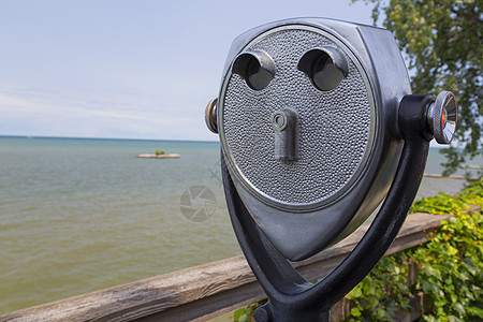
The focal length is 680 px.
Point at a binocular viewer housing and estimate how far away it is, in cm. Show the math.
Location: (315, 126)
Edges: (289, 259), (338, 20)
Span in the image = √((338 − 289)² + (259 − 20)²) = 244 px
Actual span ≈ 43.2 cm
Distance from the camera = focal length × actual span ÷ span in the image = 680 × 43.2 ÷ 244 = 120.4 cm
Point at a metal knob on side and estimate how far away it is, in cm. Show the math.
Location: (442, 117)
Edges: (441, 143), (444, 91)
Span in the image = √((444 − 441)² + (143 − 91)²) = 52 px
Actual span ≈ 8.8 cm
Distance from the camera = focal length × actual span ÷ span in the image = 680 × 8.8 ÷ 52 = 115.1 cm
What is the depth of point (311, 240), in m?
1.217
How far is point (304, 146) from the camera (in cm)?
121.0
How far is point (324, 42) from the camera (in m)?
1.175
